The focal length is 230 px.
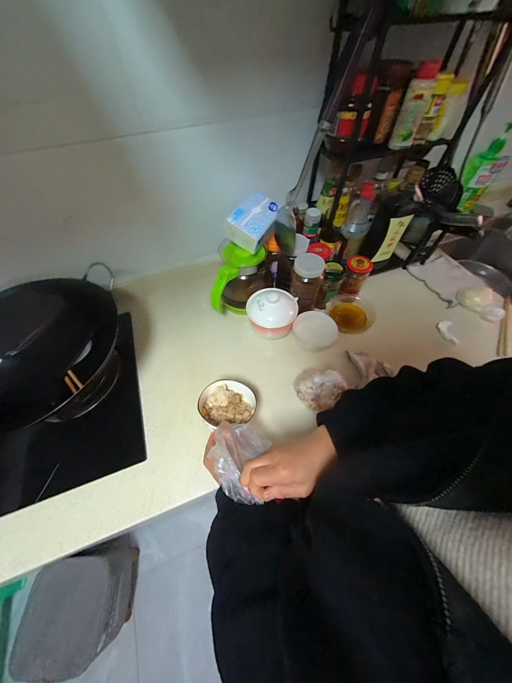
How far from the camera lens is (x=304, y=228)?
602 millimetres

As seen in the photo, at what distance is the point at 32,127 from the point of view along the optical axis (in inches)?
16.82

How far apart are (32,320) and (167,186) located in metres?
0.404

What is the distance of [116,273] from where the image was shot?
0.662 m

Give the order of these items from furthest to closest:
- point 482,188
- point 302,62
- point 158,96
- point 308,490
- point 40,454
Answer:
1. point 482,188
2. point 40,454
3. point 302,62
4. point 158,96
5. point 308,490

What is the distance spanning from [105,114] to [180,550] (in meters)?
1.383

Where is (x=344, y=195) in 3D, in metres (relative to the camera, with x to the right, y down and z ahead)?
(0.209, -0.346, 0.548)

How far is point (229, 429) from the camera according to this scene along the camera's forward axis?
15.84 inches

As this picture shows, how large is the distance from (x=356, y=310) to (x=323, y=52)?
0.522m

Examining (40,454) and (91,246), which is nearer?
(40,454)

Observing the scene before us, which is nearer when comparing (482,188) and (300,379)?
(300,379)

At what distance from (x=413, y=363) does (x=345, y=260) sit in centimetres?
34.5

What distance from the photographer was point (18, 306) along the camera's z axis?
44.1cm

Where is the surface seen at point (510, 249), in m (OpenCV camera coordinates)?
(1.009, -0.365, 0.917)

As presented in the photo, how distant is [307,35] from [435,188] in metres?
0.518

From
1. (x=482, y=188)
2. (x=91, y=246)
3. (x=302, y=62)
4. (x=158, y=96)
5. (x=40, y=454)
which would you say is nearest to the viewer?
(x=158, y=96)

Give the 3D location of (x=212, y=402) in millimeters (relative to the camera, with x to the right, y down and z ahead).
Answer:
(-88, 124, 469)

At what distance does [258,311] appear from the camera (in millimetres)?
550

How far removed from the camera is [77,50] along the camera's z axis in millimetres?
357

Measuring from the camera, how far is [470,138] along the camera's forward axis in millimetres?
640

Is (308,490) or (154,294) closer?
(308,490)

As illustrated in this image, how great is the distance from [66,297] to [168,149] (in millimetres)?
375

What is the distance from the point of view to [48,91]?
39.4 centimetres
